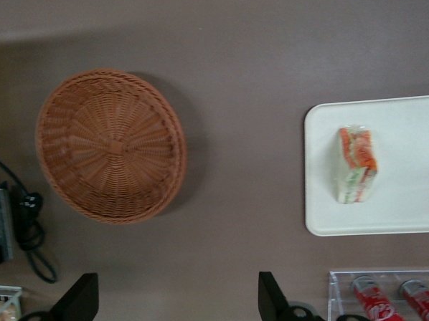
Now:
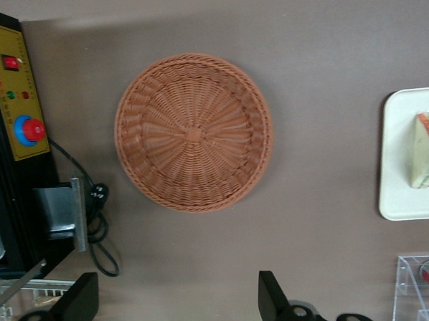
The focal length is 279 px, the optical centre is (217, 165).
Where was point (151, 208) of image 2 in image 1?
[83, 218]
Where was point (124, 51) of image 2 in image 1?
[48, 65]
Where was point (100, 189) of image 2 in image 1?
[32, 198]
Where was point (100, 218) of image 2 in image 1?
[35, 226]
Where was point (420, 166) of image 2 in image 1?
[339, 183]
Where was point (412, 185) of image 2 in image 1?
[338, 201]
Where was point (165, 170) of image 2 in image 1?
[92, 182]
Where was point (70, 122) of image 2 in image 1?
[2, 133]
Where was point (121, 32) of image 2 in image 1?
[44, 46]
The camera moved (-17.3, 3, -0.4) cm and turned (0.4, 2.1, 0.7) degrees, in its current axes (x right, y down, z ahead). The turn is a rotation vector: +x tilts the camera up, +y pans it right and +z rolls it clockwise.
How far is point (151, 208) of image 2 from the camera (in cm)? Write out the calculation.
In image 1: (83, 218)
Lens distortion: small
With the camera's turn undone = (83, 218) rotated by (-0.4, -2.1, -0.7) degrees = (71, 223)
Shift in x = 71 - 151 = -80 px
Pixels from centre = 71 - 217 = -146 px
Depth = (focal length * move right - pixels from centre * move ahead) / shift = (279 * (-17.3) - (-146) * (-0.4)) / (-80) = (-4826.7 - 58.4) / (-80) = -4885.1 / (-80) = 61.1 cm
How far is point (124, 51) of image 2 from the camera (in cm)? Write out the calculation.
In image 1: (48, 65)
Lens distortion: small
With the camera's turn undone = (48, 65) rotated by (-0.4, -2.1, -0.7) degrees = (33, 67)
Shift in x = 33 - 124 = -91 px
Pixels from centre = 33 - 217 = -184 px
Depth = (focal length * move right - pixels from centre * move ahead) / shift = (279 * (-17.3) - (-184) * (-0.4)) / (-91) = (-4826.7 - 73.6) / (-91) = -4900.3 / (-91) = 53.8 cm
